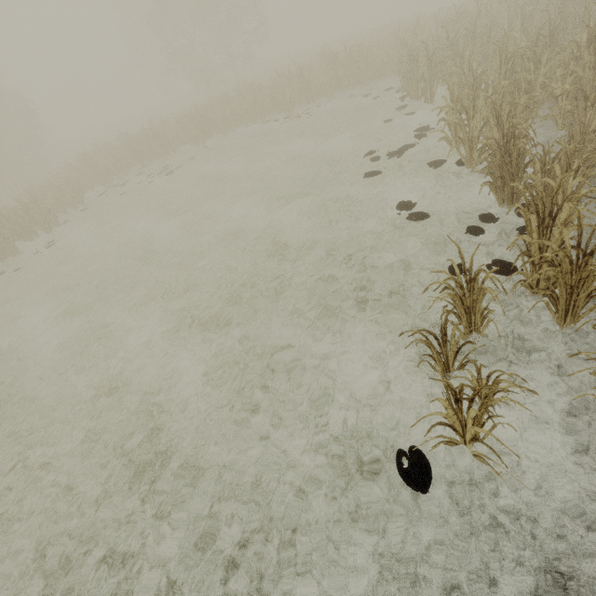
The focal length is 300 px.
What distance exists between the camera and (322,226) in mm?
8250

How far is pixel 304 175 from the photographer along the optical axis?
1103cm

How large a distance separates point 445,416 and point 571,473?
1528 mm

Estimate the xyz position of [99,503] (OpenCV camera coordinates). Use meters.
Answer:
(-3.19, 3.30, 4.79)

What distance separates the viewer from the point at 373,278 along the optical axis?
6227 millimetres

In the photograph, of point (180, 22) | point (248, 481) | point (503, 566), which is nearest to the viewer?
point (503, 566)

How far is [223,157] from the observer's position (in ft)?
52.3

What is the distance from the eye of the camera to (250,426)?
16.0ft

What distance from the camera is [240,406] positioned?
518 centimetres

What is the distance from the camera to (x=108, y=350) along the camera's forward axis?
754 centimetres

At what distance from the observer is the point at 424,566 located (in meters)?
3.04

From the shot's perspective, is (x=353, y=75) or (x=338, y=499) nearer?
(x=338, y=499)

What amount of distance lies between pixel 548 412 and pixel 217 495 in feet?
14.5

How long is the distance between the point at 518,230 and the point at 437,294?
1808 mm

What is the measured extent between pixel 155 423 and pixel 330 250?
5.24 meters

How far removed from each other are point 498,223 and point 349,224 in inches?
130

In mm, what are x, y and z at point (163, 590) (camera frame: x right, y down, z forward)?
(-1670, 3634, 3697)

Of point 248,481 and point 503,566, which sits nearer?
point 503,566

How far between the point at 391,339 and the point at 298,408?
1935mm

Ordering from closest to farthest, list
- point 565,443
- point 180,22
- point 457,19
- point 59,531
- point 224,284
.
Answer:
point 565,443 < point 59,531 < point 224,284 < point 457,19 < point 180,22

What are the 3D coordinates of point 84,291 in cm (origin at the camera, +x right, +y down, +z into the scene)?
(-732, -21, 1020)

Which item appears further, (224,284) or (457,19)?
(457,19)
